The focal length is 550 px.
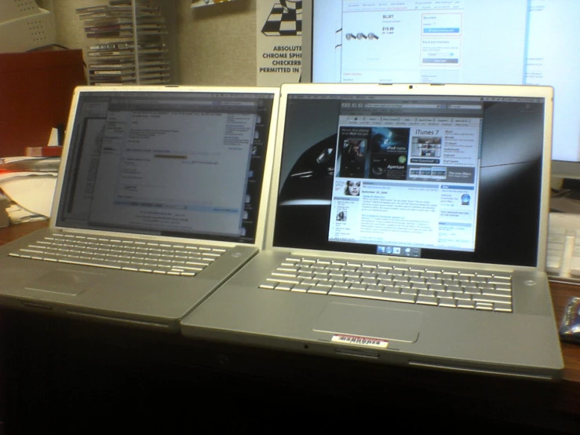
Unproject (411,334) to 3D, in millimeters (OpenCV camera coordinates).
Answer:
(120, 115, 539)

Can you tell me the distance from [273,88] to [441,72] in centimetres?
32

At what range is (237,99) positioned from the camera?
32.5 inches

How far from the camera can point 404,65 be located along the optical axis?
0.97 m

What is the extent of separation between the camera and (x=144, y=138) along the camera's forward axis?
0.86m

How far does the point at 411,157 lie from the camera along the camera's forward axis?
739mm

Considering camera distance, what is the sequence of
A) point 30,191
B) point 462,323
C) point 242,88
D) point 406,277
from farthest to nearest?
point 30,191 → point 242,88 → point 406,277 → point 462,323

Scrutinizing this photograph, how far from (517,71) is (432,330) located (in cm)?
55

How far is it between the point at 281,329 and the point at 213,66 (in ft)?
3.63

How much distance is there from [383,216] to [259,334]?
0.27 meters

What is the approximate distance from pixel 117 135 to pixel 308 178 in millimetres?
326

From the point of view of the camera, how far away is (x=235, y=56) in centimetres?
146

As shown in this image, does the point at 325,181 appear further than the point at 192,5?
No

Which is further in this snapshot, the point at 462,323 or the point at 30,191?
the point at 30,191

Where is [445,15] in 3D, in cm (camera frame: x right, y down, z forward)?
(26, -34, 92)

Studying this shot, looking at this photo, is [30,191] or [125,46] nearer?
[30,191]

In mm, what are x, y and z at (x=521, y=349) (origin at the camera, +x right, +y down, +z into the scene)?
(215, 122, 506)

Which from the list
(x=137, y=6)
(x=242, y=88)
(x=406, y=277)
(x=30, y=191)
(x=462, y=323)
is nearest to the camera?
(x=462, y=323)

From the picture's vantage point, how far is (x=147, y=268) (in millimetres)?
725

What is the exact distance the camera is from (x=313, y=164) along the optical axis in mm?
778

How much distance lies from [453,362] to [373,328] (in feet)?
0.29

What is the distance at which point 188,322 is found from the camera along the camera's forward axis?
58 cm

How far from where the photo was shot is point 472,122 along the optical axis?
726 mm
